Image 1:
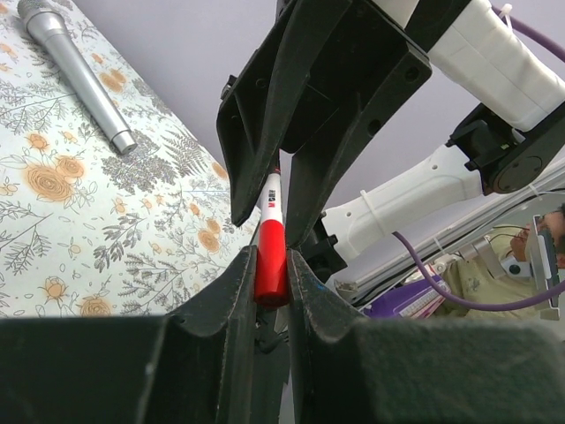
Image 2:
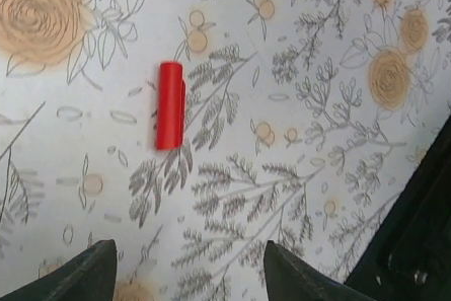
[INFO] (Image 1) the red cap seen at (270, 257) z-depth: 0.128 metres
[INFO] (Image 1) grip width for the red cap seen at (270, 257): 0.011 metres
